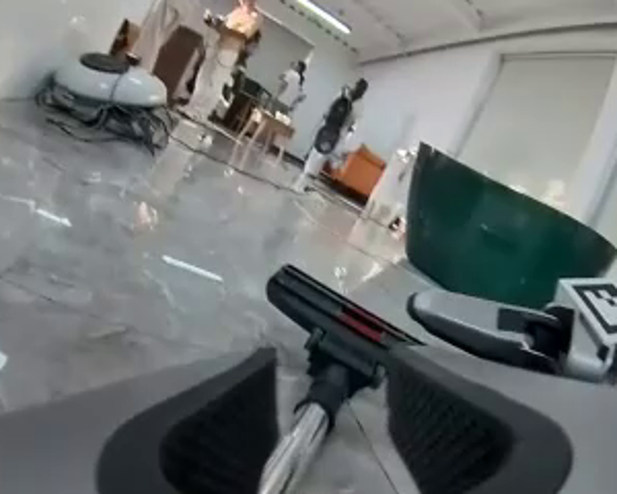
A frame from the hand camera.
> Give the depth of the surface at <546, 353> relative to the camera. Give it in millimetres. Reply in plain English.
Relative to the camera, the surface at <546, 353> sits at a depth of 173 millimetres.
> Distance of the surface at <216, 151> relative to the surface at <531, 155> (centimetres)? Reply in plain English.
The real-world distance between the surface at <531, 155> and the surface at <216, 151> is approximately 283 centimetres.
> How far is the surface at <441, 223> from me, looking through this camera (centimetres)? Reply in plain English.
In this image, the depth of the surface at <441, 223> is roughly 142 centimetres.
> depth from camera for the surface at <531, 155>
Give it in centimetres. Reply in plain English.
The camera is separated from the surface at <531, 155> by 251 centimetres.
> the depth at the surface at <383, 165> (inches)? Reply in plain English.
The camera is separated from the surface at <383, 165> by 154 inches.
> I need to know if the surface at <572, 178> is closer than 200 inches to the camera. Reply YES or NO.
YES.
